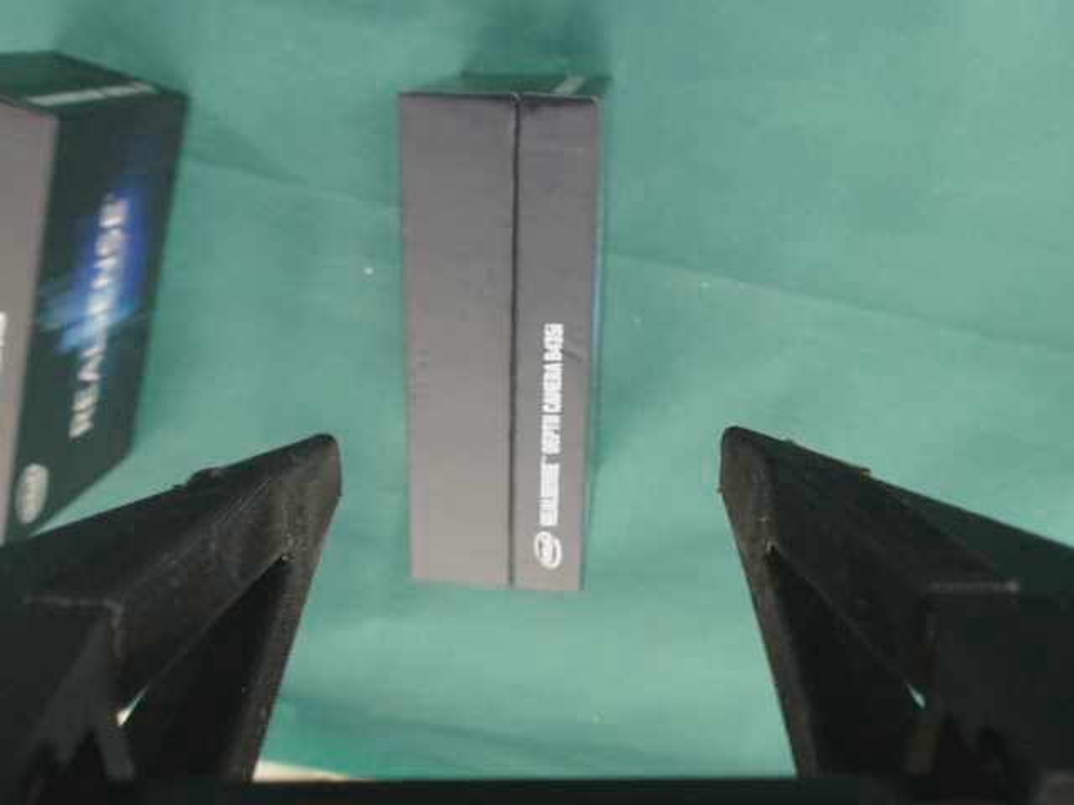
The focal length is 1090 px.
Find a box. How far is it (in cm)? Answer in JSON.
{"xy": [91, 135], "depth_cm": 32.0}
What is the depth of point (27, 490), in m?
0.351
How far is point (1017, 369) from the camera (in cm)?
37.6
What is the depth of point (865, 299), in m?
0.373
